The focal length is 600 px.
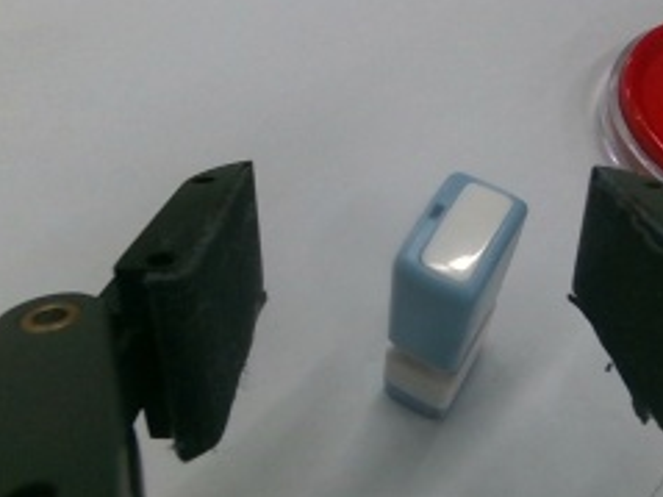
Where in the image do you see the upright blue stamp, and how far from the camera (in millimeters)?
(453, 292), 90 millimeters

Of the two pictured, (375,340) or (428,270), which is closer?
(428,270)

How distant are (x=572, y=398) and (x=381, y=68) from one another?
114 millimetres

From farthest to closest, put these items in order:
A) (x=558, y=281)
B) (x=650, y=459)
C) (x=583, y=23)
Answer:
(x=583, y=23) > (x=558, y=281) > (x=650, y=459)

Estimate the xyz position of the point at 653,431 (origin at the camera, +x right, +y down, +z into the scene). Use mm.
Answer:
(72, 41, 128)

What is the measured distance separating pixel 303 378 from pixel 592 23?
0.15 m

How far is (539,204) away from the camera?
0.528ft

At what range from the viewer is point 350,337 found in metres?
0.14

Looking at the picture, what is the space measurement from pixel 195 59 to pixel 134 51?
0.02 m

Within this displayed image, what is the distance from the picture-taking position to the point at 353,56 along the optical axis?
0.19 m

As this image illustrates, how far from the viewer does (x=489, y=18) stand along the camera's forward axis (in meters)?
0.20

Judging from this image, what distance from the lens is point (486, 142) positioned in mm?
172

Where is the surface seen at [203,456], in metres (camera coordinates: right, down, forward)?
(-0.027, 0.045, 0.131)

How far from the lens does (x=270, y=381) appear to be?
13.9 cm

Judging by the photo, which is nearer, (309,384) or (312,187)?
(309,384)

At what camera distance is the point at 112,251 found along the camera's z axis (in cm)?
15.9

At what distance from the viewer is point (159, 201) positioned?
0.545ft

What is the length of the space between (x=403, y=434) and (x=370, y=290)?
0.04m
